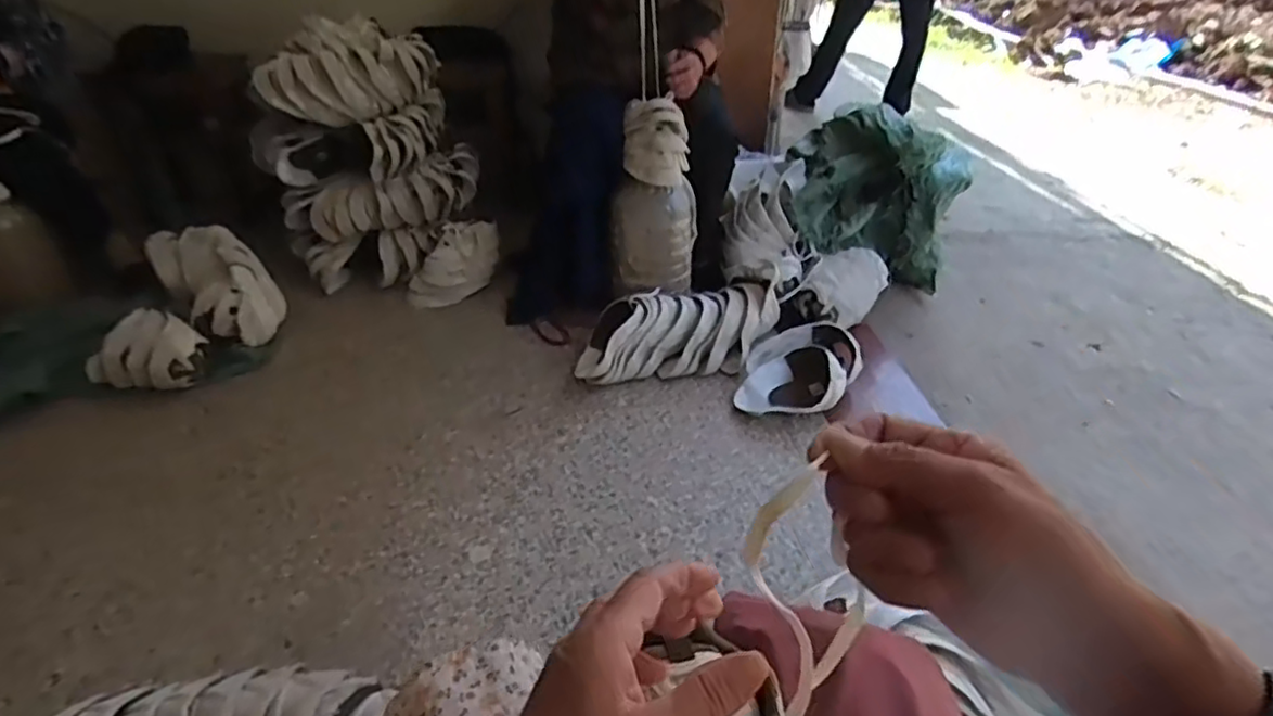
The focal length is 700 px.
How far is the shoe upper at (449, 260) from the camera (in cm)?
165.0
